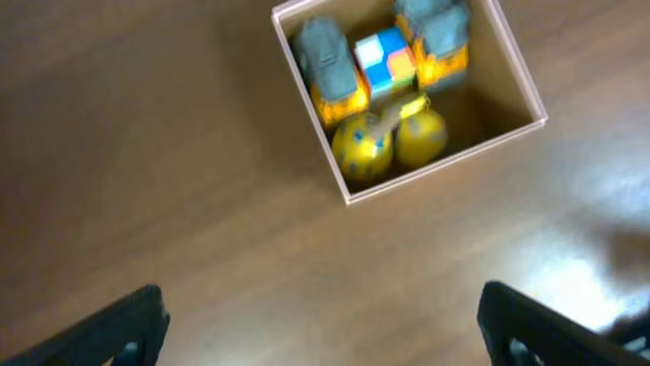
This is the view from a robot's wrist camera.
Q1. Which side of the photo, bottom or top, should a crop start from so that the ball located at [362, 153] disappears before the coloured cube located at [382, 51]?
A1. bottom

Q2. If you convert top-origin pixel y to y-up coordinates using y' = height - y, which has the smaller y', the ball or the coloured cube located at [382, 51]?
A2. the ball

Q3. Would the container located at [491, 108] sit on the right once the photo is rotated through 180 degrees?
A3. no

